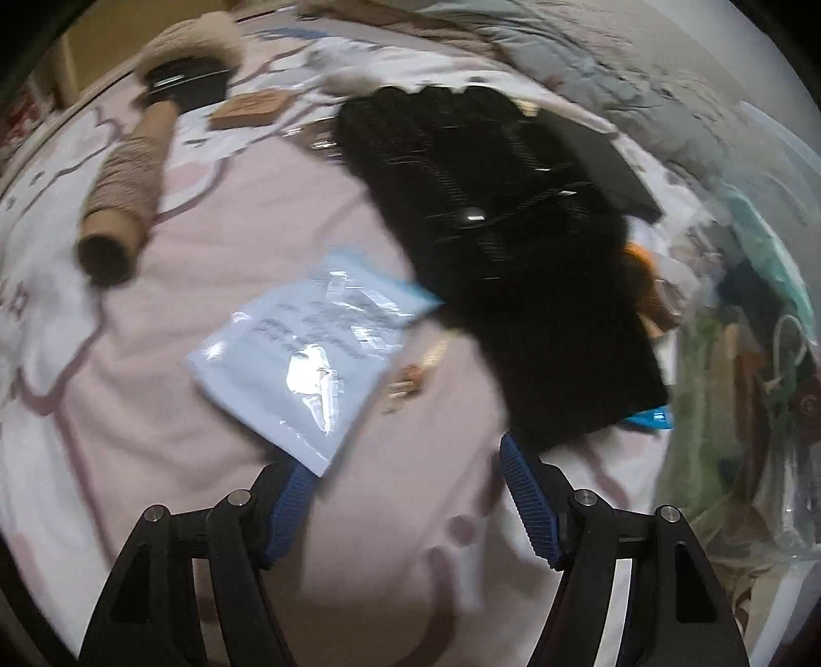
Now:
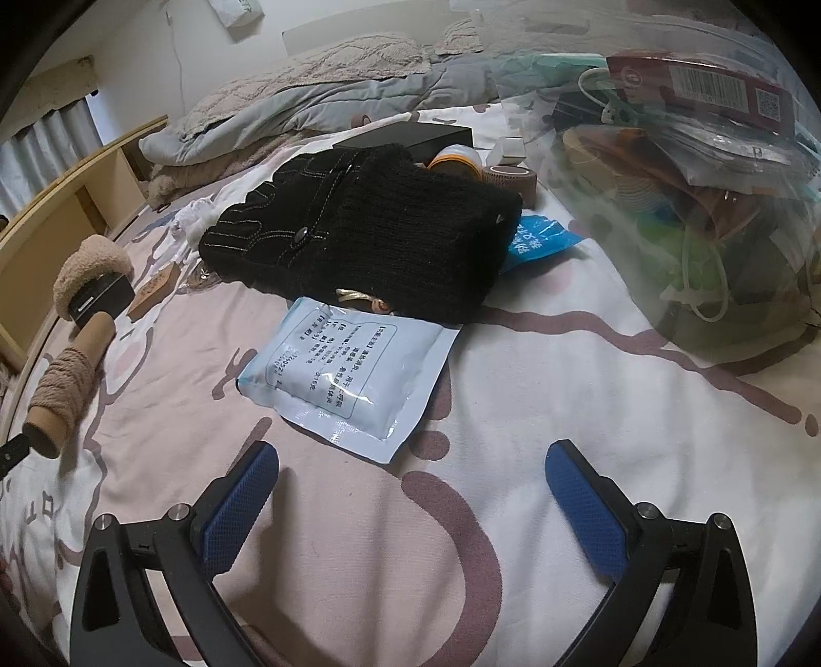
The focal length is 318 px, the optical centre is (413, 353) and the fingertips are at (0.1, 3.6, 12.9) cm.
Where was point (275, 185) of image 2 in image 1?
[460, 105]
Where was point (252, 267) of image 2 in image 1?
[392, 189]
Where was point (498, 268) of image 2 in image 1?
[623, 417]
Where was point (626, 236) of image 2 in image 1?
[690, 439]
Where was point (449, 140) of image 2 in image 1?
[640, 207]
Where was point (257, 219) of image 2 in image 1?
[425, 133]
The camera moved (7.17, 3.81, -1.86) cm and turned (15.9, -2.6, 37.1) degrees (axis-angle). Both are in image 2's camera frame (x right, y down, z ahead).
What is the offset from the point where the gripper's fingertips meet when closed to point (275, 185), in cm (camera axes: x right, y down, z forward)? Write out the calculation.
Same point in image 1: (460, 105)
Lens distortion: too large to triangulate
Estimated depth ~ 24.2 cm
Right of the camera ~ -12.7 cm
Down from the camera ~ -15.4 cm
From the fingertips = (right, down, depth) - fingertips = (-12.7, -15.4, 24.2) - (0.1, 3.6, 12.9) = (-12.8, -19.0, 11.3) cm
If I closed now, would that point be between the fingertips? no
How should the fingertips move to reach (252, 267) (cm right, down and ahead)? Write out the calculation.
Same point in image 1: (392, 189)
Lens distortion: too large to triangulate
Estimated depth ~ 20.1 cm
Right of the camera ~ -11.6 cm
Down from the camera ~ -6.2 cm
From the fingertips = (right, down, depth) - fingertips = (-11.6, -6.2, 20.1) - (0.1, 3.6, 12.9) = (-11.7, -9.8, 7.2) cm
If I closed now, would that point be between the fingertips? no
